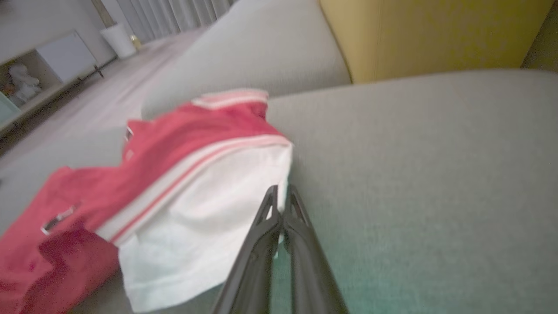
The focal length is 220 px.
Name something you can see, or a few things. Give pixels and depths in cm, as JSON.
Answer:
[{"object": "grey seat", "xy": [261, 47], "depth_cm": 57.7}, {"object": "white sleeve", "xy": [209, 209], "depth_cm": 14.2}]

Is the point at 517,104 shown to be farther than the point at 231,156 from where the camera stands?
Yes

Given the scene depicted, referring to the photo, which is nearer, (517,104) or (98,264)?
(98,264)

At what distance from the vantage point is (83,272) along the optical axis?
0.145m

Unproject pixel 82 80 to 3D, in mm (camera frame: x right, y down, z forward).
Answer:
(-2307, -1105, 2409)

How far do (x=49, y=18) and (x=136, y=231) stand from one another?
353.2 centimetres

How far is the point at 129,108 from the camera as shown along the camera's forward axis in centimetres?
150.9

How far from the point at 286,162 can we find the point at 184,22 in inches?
161.13

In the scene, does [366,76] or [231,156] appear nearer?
[231,156]

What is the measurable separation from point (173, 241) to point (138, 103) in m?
1.776

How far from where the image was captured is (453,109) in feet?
0.770

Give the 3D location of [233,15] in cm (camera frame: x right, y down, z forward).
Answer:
(-22.6, -78.9, 104.6)

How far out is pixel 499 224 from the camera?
0.467 feet

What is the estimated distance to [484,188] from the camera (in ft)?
0.530

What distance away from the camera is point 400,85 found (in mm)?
300

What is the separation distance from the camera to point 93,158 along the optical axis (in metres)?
0.320

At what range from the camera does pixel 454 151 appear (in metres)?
0.192

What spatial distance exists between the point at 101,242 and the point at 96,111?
2.040 m
